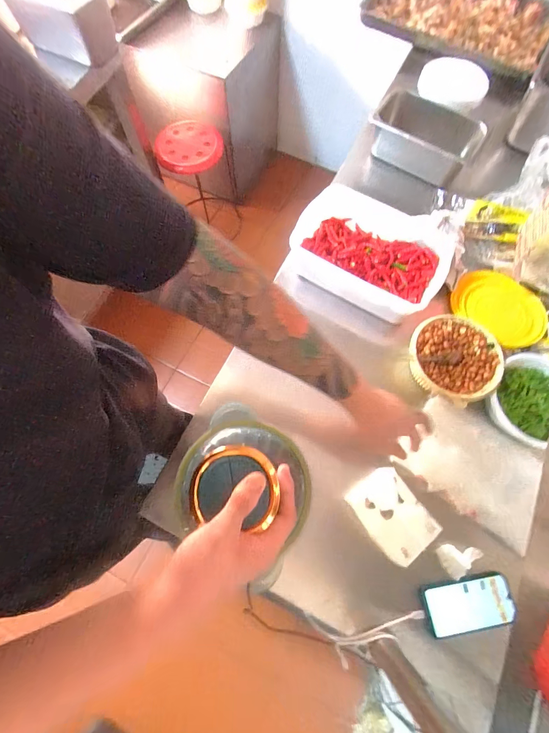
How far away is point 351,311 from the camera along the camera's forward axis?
2.321 feet

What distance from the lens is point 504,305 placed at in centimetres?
65.9

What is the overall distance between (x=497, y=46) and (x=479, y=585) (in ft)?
4.448

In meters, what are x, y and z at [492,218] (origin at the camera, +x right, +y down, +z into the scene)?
(0.484, -0.329, 0.715)

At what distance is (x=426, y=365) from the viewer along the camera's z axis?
58.4 cm

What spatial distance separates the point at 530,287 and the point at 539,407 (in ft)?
0.805

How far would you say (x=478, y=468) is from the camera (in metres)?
0.561

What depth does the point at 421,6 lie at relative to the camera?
0.935 m

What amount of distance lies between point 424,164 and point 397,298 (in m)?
0.368

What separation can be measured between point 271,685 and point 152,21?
229.4cm

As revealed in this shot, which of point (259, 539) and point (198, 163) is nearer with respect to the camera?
point (259, 539)

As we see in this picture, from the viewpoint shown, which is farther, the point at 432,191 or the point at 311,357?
the point at 432,191

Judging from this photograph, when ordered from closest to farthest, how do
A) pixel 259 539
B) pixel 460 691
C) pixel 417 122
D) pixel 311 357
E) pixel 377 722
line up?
pixel 259 539 < pixel 311 357 < pixel 460 691 < pixel 417 122 < pixel 377 722

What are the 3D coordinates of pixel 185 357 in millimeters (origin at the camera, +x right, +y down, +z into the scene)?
(-417, -43, 1500)

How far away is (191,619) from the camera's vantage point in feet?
4.145

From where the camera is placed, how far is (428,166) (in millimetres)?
727

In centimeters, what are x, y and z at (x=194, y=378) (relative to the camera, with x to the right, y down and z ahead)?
(-36.9, 5.6, 149.0)

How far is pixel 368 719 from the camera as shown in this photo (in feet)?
3.441

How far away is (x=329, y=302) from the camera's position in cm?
72.0

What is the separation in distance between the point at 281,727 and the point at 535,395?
132.2 centimetres

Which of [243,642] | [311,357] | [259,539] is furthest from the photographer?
[243,642]

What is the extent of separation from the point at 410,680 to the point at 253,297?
19.17 inches

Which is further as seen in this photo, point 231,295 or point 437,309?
point 437,309
